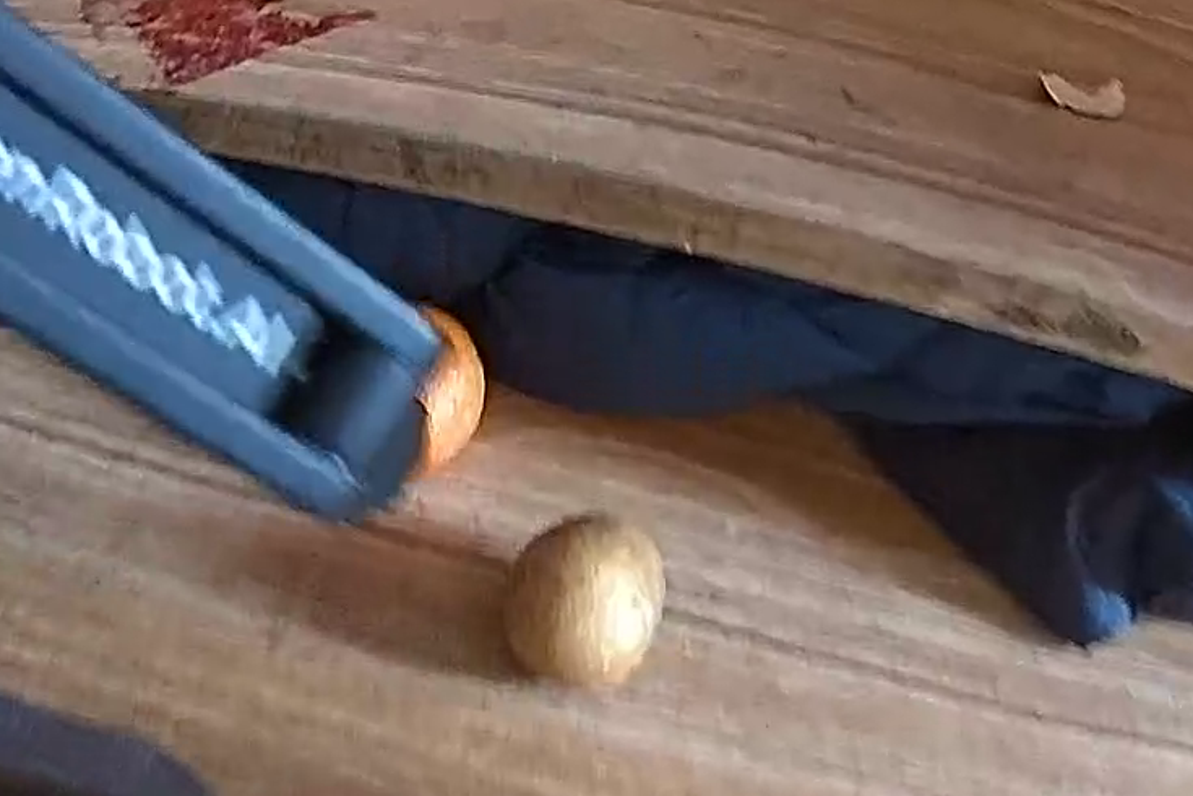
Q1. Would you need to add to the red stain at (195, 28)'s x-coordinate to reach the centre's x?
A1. yes

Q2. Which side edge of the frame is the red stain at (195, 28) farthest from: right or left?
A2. right

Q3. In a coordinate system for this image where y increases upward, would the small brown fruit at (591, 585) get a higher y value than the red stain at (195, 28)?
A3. no

